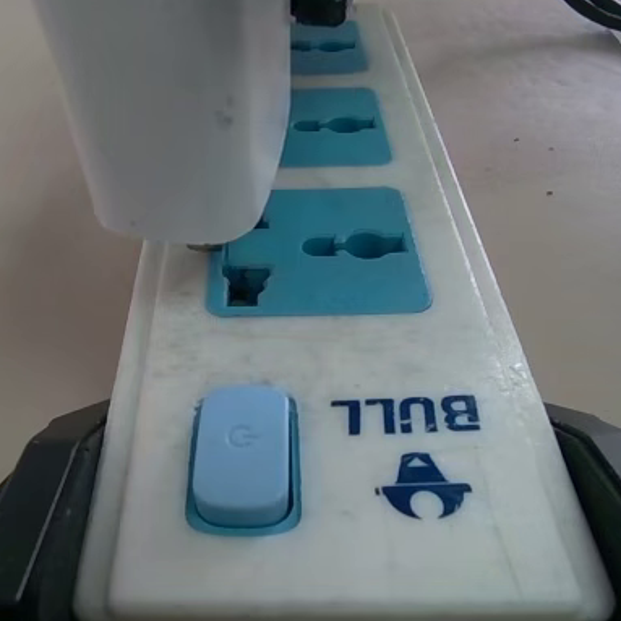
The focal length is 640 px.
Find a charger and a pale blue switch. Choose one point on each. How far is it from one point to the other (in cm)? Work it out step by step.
Charger: pixel (166, 104), depth: about 6.9 cm
Pale blue switch: pixel (245, 459), depth: about 7.2 cm
Offset in the image plane: about 4.0 cm
Depth offset = 7.2 - 6.9 = 0.3 cm
Total distance = sqrt(offset in the image plane^2 + depth offset^2) = sqrt(4.0^2 + 0.3^2) = 4.0 cm
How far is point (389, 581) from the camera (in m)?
0.065
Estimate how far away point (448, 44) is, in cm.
22.6
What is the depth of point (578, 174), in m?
0.170
